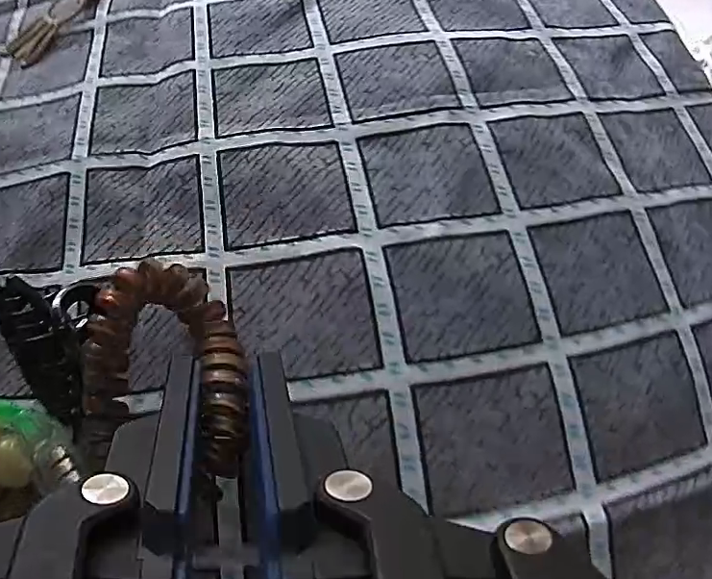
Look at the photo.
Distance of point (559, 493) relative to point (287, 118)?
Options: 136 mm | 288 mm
136 mm
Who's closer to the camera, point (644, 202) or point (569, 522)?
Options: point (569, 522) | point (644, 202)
point (569, 522)
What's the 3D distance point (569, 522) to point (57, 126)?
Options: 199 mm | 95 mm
199 mm
